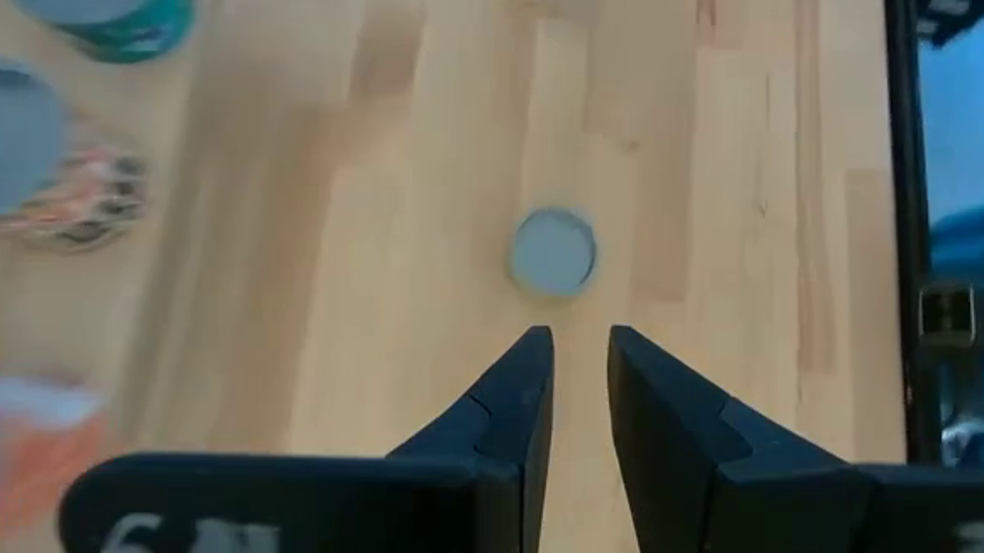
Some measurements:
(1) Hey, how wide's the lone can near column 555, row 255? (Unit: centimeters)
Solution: ~6.4 centimeters
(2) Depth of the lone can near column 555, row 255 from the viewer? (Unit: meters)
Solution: ~0.400 meters
